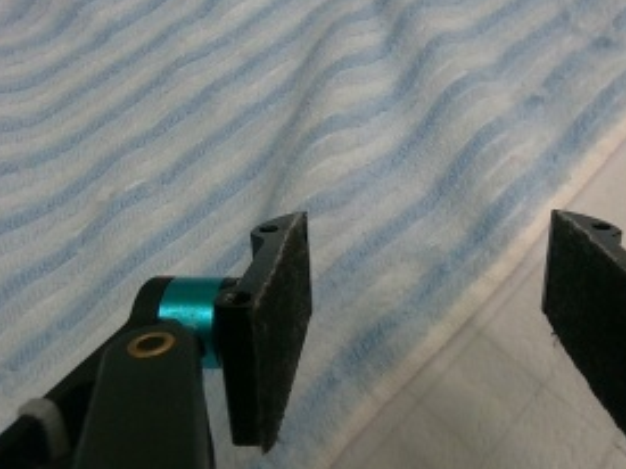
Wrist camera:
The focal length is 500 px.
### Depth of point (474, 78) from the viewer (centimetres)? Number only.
17.3

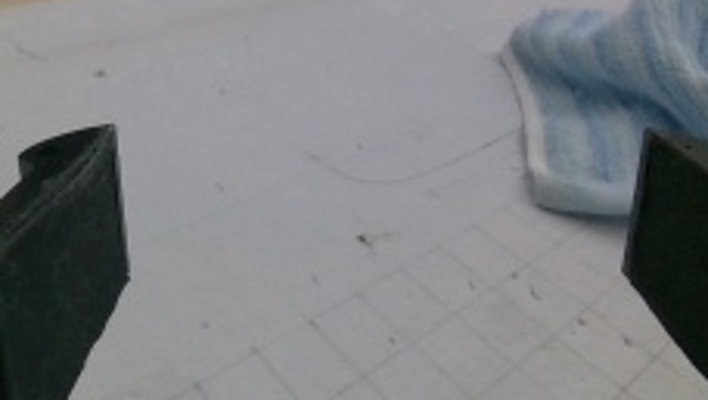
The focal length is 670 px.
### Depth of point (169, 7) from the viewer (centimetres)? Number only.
37.5

